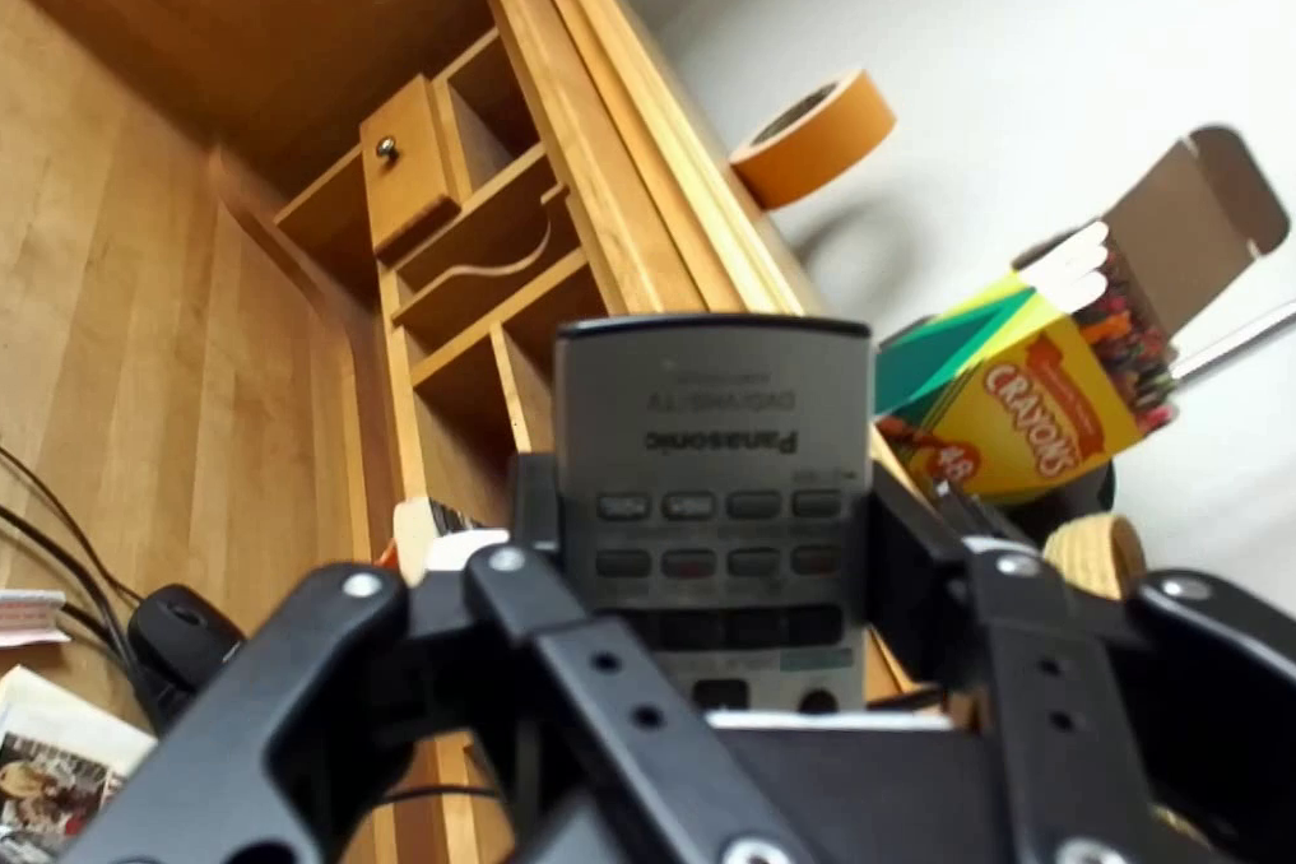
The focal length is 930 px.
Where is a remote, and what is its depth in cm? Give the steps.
Location: (714, 444)
Edge pixels: (556, 504), (864, 515)
Size in pixels = sqrt((864 - 556)^2 + (515 - 504)^2) = 308 px
Real size: about 4.9 cm
Distance = focal length * real size / size in pixels = 930 * 4.9 / 308 = 14.8 cm
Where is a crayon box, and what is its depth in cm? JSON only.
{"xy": [1025, 407], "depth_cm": 38.5}
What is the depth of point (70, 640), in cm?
52.5
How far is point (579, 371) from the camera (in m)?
0.146
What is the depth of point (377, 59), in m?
0.964
